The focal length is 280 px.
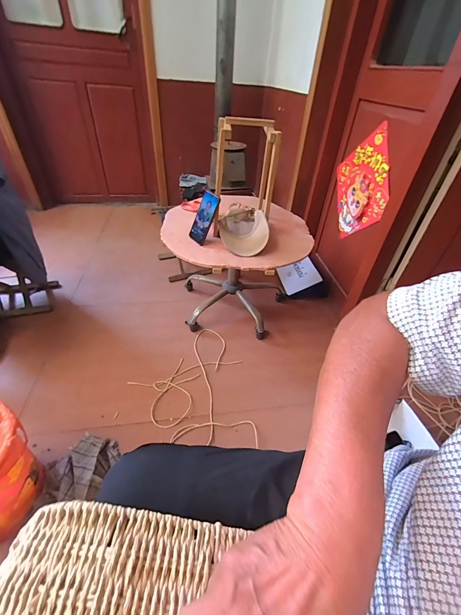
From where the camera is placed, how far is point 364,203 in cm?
106.5

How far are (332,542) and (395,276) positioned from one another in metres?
1.049

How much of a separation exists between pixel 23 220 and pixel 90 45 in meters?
1.165

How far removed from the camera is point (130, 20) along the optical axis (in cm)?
140.9

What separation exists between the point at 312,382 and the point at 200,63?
66.46 inches

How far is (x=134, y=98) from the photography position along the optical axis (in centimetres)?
163.1

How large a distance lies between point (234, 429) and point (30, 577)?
668 mm

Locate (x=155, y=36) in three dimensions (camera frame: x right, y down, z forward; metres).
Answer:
(-0.378, -1.369, 1.396)

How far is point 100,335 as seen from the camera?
106.6 cm

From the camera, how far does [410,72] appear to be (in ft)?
2.746

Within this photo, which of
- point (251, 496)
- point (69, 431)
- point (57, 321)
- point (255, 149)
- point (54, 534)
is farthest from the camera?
point (255, 149)

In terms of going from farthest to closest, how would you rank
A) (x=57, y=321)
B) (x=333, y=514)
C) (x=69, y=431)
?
(x=57, y=321) → (x=69, y=431) → (x=333, y=514)

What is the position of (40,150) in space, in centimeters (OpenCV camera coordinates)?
(-122.5, -101.6, 178.1)

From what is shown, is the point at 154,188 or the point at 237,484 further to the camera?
the point at 154,188

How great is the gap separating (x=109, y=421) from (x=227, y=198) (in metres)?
0.981

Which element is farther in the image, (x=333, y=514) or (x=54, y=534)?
(x=54, y=534)

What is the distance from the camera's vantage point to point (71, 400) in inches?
35.63

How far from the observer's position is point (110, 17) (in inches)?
56.39

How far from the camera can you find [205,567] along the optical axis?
0.248 m

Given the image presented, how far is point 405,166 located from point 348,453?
40.14 inches

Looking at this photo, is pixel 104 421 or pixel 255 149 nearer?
pixel 104 421

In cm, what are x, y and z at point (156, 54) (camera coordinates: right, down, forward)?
(-38.9, -133.7, 145.6)

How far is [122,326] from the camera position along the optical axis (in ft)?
3.698
